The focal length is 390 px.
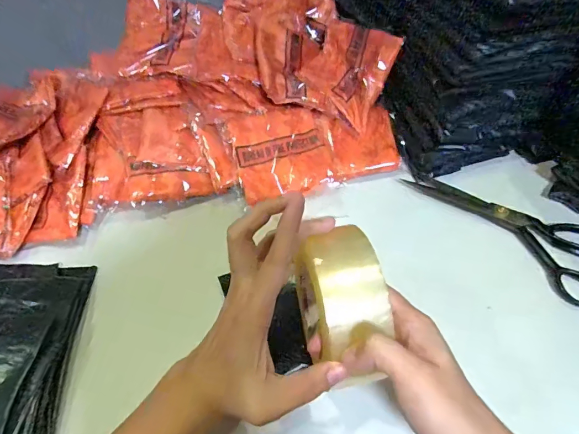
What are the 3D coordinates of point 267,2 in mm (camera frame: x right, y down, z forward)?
(-31, -306, 556)

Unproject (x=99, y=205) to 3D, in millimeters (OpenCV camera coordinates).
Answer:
(-240, -14, 493)

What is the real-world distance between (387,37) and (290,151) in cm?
18.8

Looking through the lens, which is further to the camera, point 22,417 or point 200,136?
point 200,136

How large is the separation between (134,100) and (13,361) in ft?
1.078

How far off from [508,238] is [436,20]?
0.256m

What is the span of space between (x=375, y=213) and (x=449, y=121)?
13.7 centimetres

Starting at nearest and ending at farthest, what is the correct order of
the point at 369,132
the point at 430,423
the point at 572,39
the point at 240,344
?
the point at 430,423
the point at 240,344
the point at 572,39
the point at 369,132

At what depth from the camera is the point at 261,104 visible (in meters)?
0.516

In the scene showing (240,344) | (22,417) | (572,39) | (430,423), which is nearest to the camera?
(430,423)

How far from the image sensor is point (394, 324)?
10.83 inches

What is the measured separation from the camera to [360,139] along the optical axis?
52.7cm

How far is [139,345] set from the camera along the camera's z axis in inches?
18.72

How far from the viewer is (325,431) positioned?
34.5 cm

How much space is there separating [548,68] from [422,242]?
22.9cm

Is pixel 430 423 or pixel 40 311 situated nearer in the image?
pixel 430 423

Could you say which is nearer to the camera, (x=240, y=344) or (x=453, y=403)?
(x=453, y=403)

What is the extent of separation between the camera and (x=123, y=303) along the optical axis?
47.2cm

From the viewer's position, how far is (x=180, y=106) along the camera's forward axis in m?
0.514

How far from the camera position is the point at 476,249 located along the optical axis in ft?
1.464

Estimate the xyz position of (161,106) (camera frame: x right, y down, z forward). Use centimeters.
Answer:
(-16.9, -14.5, 51.5)

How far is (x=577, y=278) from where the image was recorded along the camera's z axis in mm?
396

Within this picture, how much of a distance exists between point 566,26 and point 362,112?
229mm
